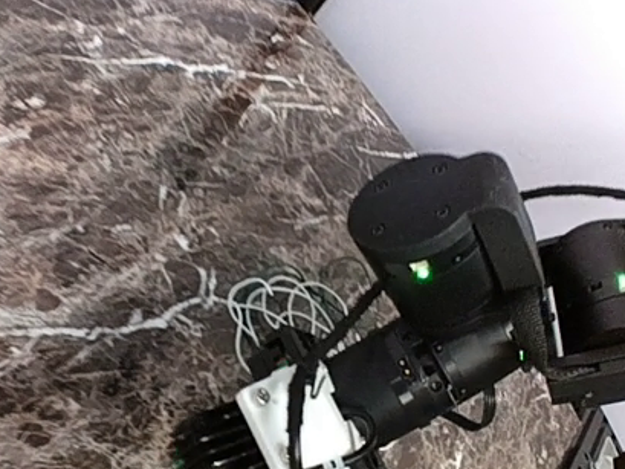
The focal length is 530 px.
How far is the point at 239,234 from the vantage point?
0.41 m

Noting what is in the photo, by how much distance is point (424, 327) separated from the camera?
0.23 meters

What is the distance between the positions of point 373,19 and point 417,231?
649mm

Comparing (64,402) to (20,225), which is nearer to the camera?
(64,402)

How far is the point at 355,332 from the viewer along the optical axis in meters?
0.43

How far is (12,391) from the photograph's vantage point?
0.815ft

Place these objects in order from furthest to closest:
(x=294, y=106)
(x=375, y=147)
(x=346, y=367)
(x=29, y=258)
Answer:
(x=375, y=147) > (x=294, y=106) > (x=29, y=258) > (x=346, y=367)

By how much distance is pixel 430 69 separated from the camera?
2.343ft

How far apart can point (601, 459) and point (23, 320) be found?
66.8 cm

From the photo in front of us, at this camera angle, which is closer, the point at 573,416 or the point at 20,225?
the point at 20,225

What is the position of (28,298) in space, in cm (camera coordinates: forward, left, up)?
(28.3, 17.1, -3.6)

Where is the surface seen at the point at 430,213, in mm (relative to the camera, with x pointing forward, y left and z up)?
(199, -45, 9)

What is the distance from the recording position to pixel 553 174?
63.1cm

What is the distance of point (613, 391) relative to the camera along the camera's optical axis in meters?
0.20

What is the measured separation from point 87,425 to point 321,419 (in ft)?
0.49

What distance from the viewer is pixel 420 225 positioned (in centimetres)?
19.7

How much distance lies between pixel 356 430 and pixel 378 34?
661 mm

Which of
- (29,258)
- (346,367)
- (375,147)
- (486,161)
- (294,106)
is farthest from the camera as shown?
(375,147)

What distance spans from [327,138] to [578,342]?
1.312 feet

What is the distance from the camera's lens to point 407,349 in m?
0.24

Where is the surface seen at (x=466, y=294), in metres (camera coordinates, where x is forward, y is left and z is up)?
(0.207, -0.063, -0.023)

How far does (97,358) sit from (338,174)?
321 mm

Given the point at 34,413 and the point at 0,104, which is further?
the point at 0,104
